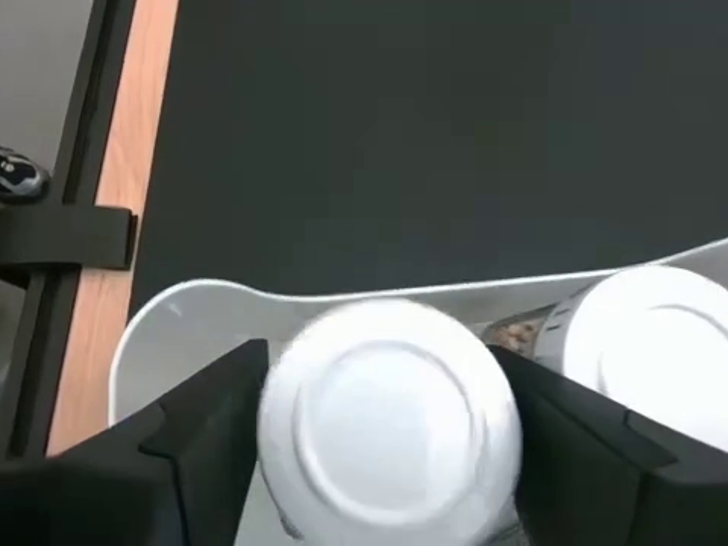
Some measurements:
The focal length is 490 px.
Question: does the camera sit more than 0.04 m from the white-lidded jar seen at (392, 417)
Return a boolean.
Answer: True

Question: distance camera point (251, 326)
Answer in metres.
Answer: About 0.154 m.

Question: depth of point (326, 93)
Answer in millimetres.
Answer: About 232 mm.

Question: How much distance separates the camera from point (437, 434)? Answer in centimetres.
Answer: About 8.0 cm.

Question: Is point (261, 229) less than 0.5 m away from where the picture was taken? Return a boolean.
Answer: True

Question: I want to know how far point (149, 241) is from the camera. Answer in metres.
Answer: About 0.202 m.

